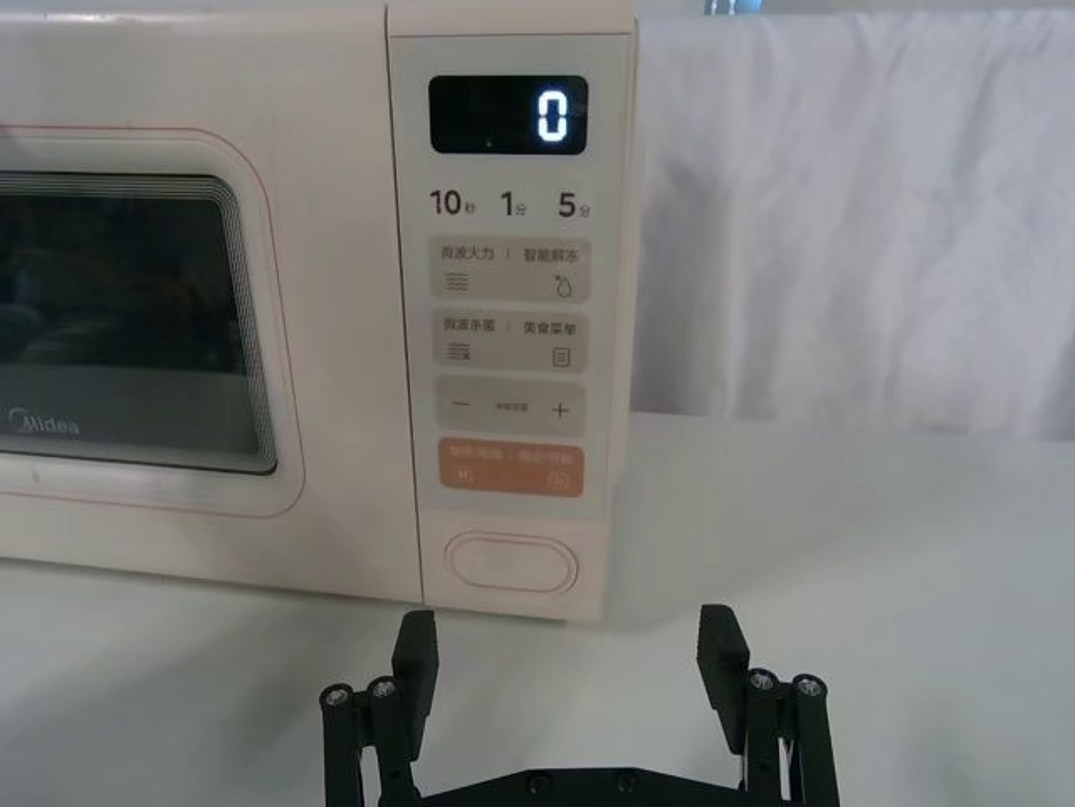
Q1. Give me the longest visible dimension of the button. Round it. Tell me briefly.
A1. The physical length of the button comes to roughly 6 cm.

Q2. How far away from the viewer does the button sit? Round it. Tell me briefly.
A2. The button has a depth from the camera of 28 cm.

